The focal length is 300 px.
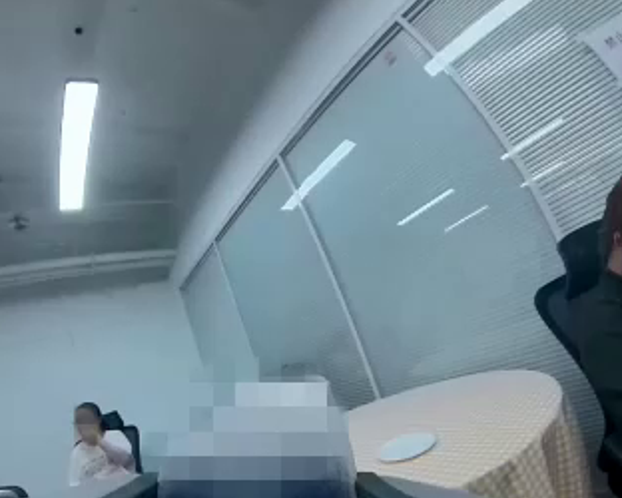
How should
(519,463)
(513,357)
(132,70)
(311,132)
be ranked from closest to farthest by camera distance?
(519,463)
(513,357)
(311,132)
(132,70)

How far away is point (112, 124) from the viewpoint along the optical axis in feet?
7.72

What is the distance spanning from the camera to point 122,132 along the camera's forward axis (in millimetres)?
2472

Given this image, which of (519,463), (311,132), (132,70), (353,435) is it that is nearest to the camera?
(519,463)

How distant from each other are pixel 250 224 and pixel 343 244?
0.89 metres

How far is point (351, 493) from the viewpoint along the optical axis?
0.266 ft

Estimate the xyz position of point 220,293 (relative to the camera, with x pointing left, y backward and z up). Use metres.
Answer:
(0.819, -2.638, -0.390)

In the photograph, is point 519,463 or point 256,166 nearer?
point 519,463

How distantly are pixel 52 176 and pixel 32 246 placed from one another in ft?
2.89

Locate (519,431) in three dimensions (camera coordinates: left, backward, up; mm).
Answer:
(-444, -496, -337)

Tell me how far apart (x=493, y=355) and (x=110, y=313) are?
10.960 feet

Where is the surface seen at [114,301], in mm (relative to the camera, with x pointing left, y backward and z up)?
(2145, -2846, -497)

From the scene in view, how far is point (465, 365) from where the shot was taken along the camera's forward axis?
1261 mm

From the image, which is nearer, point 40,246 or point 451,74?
point 451,74

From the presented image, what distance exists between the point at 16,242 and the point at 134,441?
2544mm

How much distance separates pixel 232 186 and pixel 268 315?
1.10 m

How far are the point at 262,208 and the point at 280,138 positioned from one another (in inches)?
19.73

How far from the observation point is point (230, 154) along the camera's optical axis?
2.46 metres

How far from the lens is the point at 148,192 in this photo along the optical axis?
3139 mm

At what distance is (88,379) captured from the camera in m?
2.25

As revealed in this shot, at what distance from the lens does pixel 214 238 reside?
264.4cm

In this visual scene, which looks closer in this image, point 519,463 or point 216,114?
point 519,463

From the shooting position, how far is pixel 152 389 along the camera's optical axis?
2.53 meters
